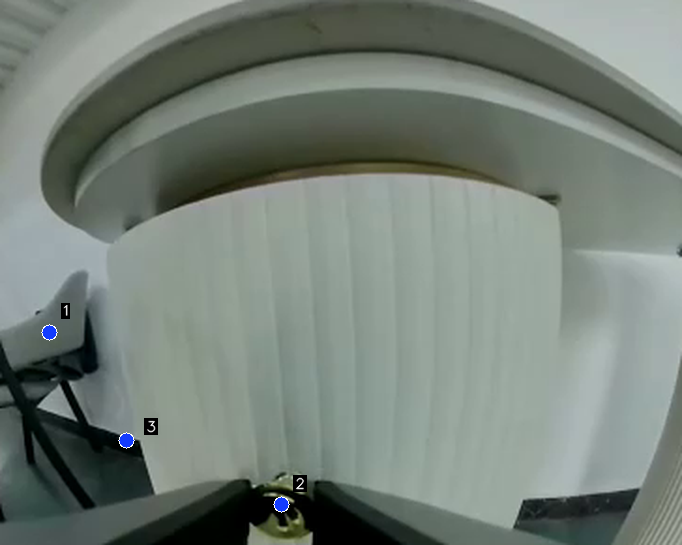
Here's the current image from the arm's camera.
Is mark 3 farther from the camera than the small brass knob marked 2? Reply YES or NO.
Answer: YES
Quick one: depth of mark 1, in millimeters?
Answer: Approximately 530 mm
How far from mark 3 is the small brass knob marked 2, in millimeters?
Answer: Approximately 1232 mm
